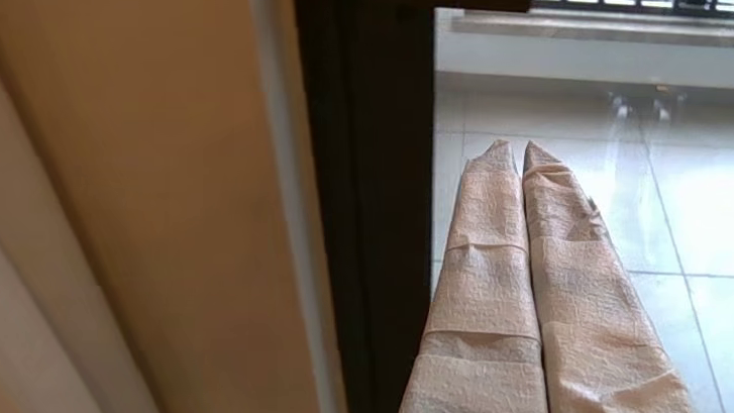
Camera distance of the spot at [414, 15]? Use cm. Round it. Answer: I'd say 51 centimetres.
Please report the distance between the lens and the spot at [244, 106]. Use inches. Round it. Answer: 19 inches, roughly.
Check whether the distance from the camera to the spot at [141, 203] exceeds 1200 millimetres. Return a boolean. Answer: false
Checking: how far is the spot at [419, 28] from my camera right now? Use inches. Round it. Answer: It's about 20 inches away.
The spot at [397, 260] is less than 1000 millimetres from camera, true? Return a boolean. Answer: true
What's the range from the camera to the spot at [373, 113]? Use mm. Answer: It's 575 millimetres away.
